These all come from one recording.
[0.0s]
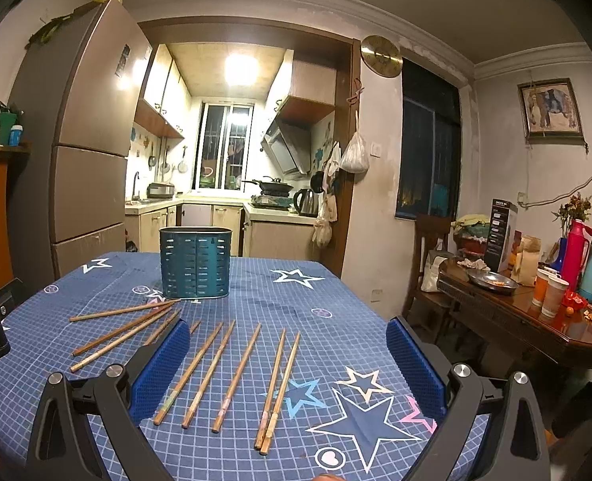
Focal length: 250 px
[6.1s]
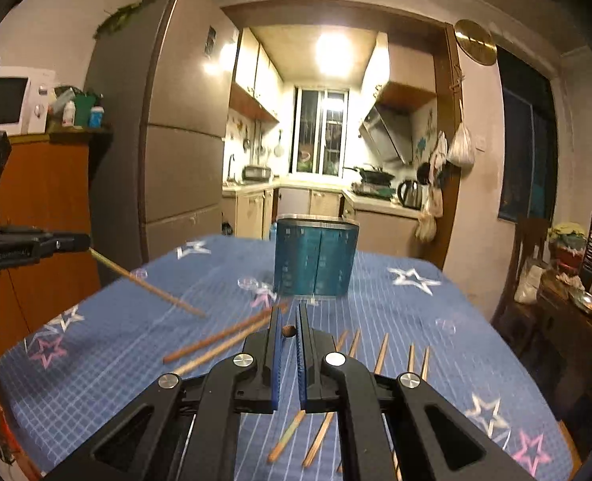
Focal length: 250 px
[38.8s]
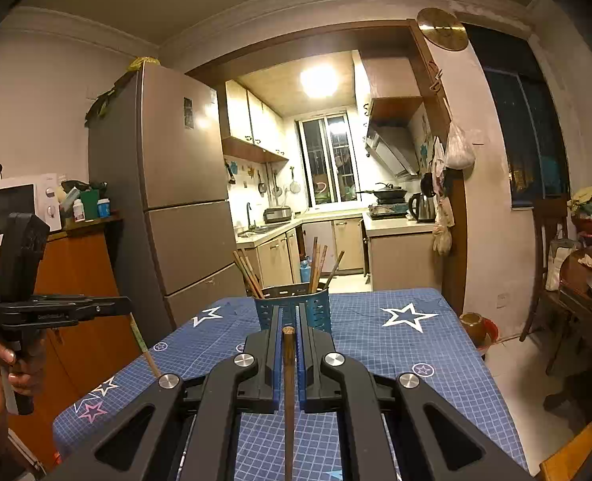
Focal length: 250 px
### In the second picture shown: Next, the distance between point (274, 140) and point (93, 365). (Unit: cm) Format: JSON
{"answer_cm": 347.7}

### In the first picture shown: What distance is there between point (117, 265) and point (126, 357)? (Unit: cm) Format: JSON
{"answer_cm": 43.9}

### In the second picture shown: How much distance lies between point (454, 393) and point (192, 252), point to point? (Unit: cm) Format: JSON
{"answer_cm": 65.4}

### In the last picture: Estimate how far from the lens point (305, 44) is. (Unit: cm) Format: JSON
{"answer_cm": 122.3}

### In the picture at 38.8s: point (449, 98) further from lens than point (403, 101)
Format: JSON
{"answer": false}

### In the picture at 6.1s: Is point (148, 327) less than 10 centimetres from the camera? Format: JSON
{"answer": false}

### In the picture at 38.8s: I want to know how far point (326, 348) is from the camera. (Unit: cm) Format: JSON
{"answer_cm": 9.2}

